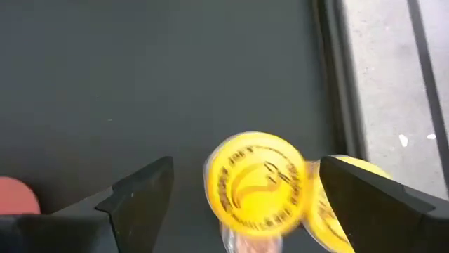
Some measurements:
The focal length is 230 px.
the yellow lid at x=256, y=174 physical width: 5 cm
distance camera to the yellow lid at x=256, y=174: 11 cm
